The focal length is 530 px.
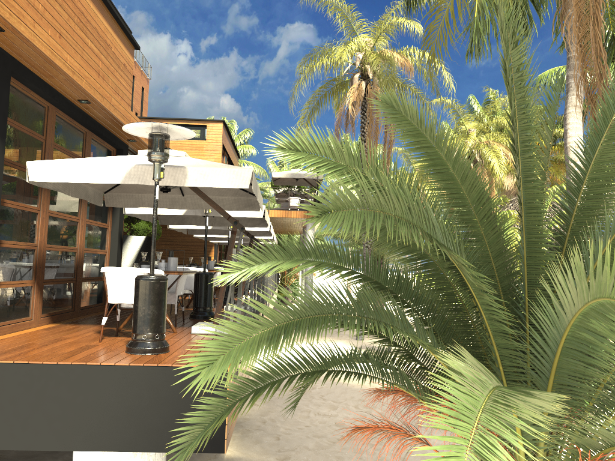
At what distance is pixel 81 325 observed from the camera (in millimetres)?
6955

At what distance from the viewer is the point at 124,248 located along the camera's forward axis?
10805 mm

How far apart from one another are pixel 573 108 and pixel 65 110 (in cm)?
936

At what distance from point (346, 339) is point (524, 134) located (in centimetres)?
1726

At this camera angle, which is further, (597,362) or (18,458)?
(18,458)

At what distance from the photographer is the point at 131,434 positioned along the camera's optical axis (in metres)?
4.38

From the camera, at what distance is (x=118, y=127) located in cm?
848

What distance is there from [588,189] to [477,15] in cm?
860

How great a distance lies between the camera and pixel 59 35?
6726 millimetres

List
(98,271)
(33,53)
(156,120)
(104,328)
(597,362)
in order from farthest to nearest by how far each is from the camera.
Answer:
(156,120), (98,271), (104,328), (33,53), (597,362)

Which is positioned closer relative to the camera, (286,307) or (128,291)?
(286,307)

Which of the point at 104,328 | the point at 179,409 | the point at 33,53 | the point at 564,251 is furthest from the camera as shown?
the point at 104,328

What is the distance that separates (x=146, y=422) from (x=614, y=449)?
340 cm

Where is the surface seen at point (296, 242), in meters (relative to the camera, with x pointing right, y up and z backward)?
(-0.10, -0.19, -4.68)

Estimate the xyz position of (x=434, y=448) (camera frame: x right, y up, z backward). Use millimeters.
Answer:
(512, -918, -2145)

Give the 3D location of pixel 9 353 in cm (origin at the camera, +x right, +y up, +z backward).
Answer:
(-264, -119, -473)

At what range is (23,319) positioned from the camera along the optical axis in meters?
6.34

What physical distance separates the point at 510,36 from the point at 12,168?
5.42 meters

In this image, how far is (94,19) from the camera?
7.88m

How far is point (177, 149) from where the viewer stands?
22940 mm

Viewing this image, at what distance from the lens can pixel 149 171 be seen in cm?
566

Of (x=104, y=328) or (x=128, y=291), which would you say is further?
(x=104, y=328)

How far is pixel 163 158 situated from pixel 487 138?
18055mm
